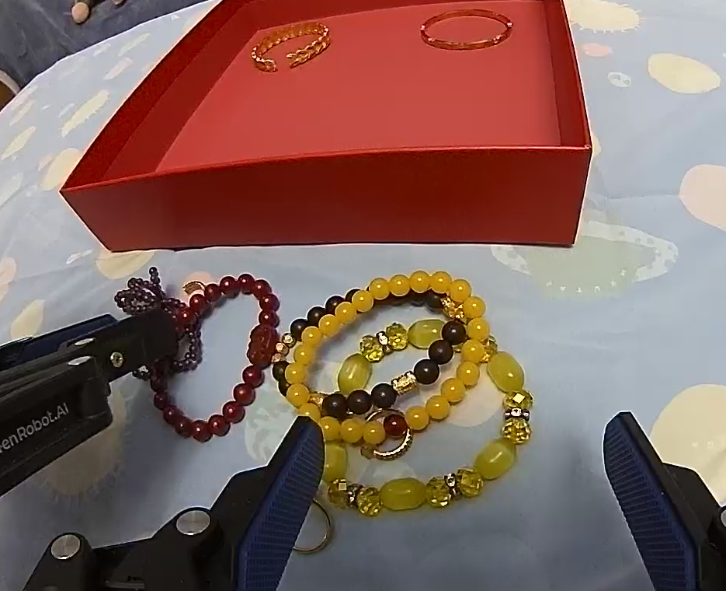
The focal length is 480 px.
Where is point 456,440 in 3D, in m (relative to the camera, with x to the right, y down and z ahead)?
(0.029, 0.046, 0.146)

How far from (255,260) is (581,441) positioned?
0.151m

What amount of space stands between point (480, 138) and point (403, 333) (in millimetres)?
107

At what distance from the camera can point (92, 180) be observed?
0.742ft

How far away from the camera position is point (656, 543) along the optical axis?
70 mm

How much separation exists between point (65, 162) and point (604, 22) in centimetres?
42.6

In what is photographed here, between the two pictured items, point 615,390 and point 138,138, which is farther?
point 138,138

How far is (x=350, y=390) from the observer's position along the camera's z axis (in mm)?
164

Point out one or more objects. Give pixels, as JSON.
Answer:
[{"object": "small ring", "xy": [314, 531]}]

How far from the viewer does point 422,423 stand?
0.147m

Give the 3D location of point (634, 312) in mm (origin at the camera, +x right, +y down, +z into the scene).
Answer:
(95, 6, 151)

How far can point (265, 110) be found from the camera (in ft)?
0.914

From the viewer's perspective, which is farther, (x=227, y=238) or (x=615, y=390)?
(x=227, y=238)

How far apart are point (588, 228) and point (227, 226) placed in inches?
5.98

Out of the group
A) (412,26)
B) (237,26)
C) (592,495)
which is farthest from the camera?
(237,26)

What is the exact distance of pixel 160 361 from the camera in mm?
190

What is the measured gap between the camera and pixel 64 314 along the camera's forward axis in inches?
9.21

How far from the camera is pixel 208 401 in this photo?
0.179 m
